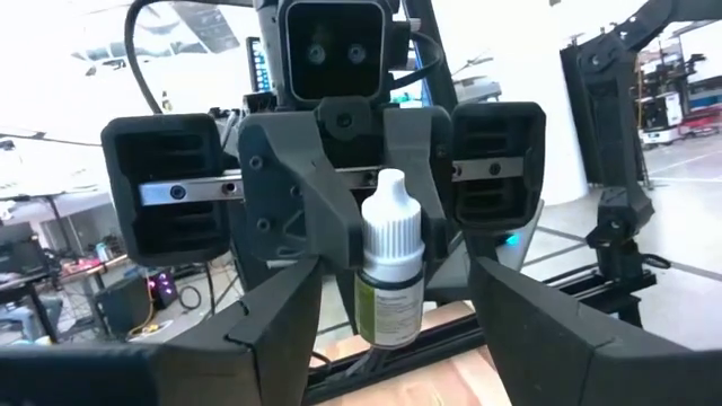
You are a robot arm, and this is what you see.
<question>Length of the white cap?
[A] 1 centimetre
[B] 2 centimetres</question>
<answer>B</answer>
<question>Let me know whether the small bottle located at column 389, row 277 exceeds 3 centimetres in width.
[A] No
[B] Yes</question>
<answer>A</answer>
